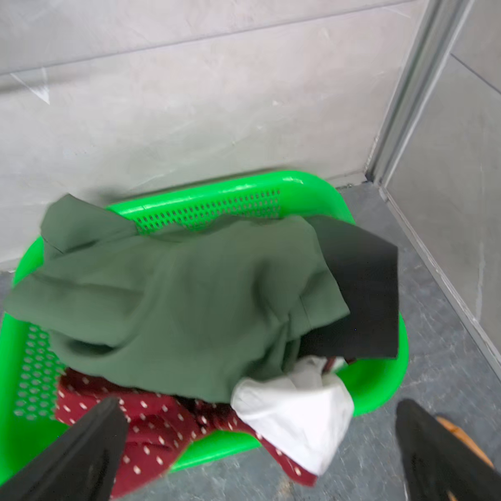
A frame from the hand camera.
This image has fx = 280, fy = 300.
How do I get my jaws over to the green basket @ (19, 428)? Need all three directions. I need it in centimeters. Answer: Left 20.9 centimeters, down 14.6 centimeters, forward 8.7 centimeters.
